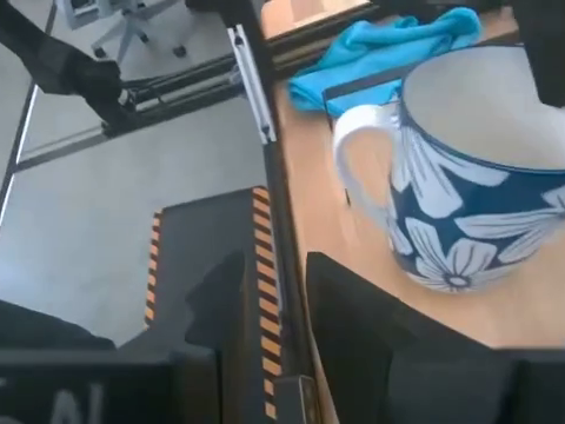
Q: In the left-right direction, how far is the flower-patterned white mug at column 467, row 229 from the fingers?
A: Right: 117 mm.
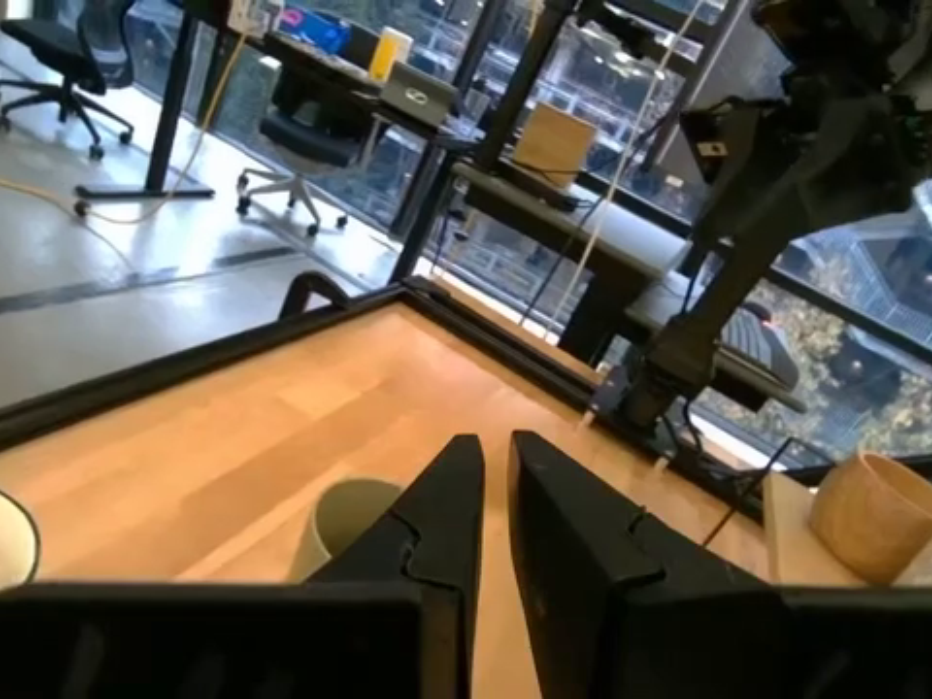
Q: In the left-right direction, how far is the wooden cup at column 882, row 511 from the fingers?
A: Right: 296 mm.
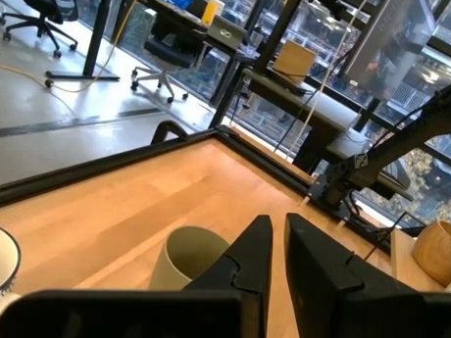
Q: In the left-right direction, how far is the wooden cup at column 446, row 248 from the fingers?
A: Right: 271 mm.
